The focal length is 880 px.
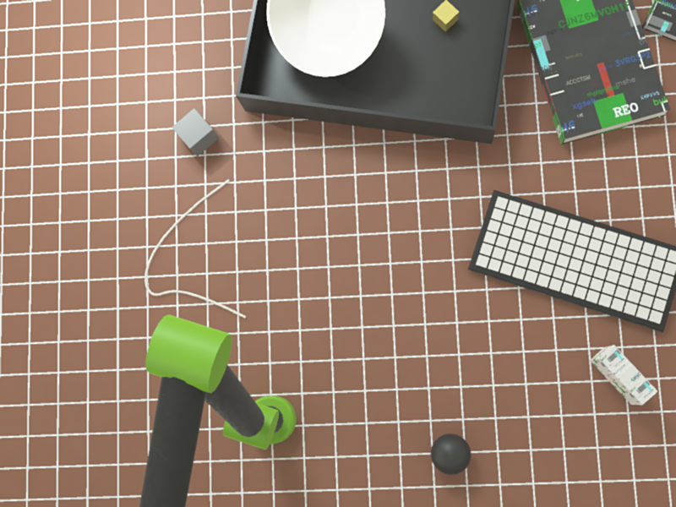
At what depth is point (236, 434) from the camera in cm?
115.4

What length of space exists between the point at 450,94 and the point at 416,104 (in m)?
0.057

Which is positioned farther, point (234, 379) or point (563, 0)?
point (563, 0)

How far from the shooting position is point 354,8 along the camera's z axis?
138.0 centimetres

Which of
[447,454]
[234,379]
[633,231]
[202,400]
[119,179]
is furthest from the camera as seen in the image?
[119,179]

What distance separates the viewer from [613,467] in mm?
1289

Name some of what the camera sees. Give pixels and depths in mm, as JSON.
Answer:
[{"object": "keyboard", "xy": [576, 260], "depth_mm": 1324}, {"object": "ball", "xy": [450, 454], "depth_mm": 1256}]

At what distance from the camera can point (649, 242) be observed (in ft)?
4.333

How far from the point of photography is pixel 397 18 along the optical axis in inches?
56.13

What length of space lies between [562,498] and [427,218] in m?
0.464

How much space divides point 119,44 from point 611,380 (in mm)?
953

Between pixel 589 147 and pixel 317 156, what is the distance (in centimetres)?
42.6

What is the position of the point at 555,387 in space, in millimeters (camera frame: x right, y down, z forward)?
(326, 200, 1314)

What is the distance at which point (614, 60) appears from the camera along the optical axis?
1.353 m

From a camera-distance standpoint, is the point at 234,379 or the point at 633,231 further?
the point at 633,231

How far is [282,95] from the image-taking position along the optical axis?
4.672ft

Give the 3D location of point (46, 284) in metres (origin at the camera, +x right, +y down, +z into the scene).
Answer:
(-0.471, 0.050, 1.416)

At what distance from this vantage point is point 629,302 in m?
1.307
